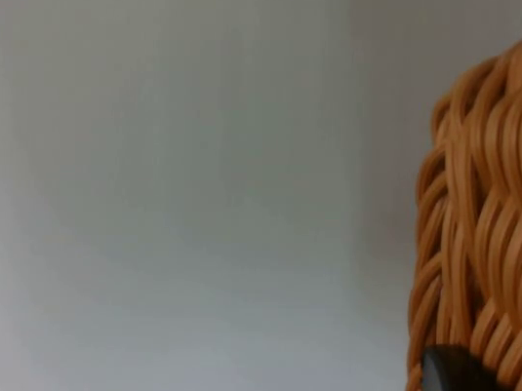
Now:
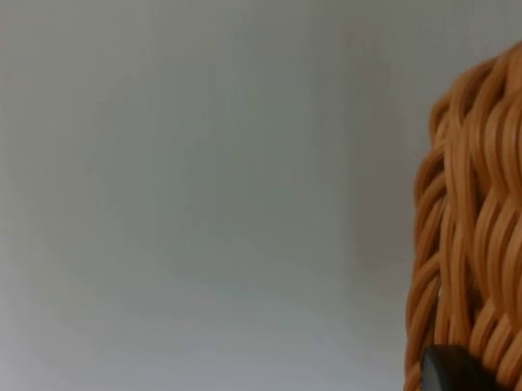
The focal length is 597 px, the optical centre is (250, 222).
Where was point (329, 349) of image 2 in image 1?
[375, 261]
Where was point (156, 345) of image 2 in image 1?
[205, 251]
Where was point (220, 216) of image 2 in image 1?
[269, 123]
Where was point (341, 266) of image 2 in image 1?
[390, 178]
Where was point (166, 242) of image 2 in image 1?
[215, 147]
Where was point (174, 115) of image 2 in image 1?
[224, 13]
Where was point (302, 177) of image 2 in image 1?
[354, 84]
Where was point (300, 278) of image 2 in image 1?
[348, 189]
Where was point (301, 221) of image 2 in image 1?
[352, 130]
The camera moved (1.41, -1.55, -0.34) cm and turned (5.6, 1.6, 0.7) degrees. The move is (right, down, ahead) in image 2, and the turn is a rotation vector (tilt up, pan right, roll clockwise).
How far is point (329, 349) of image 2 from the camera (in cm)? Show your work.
Match in image 1: (375, 261)
Lens distortion: small
Corrected for the turn = (375, 261) rotated by (-5.6, -1.6, -0.7) degrees = (360, 318)
Disparity in x = 360 − 329 = 31 px
Pixels from centre = 360 − 250 = 110 px
Depth = (focal length × move right − pixels from centre × move ahead) ÷ disparity = (597 × 1.41 − 110 × (-0.34)) ÷ 31 = (841.77 − (-37.4)) ÷ 31 = 879.17 ÷ 31 = 28.4 cm
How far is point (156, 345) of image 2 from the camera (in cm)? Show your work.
Match in image 1: (205, 251)
Lens distortion: small
Corrected for the turn = (205, 251) rotated by (-5.6, -1.6, -0.7) degrees = (188, 311)
Disparity in y = 311 − 345 = -34 px
Pixels from centre = 311 − 222 = 89 px
Depth = (focal length × move down − pixels from centre × move ahead) ÷ disparity = (597 × (-1.55) − 89 × (-0.34)) ÷ (-34) = (-925.35 − (-30.26)) ÷ (-34) = -895.09 ÷ (-34) = 26.3 cm
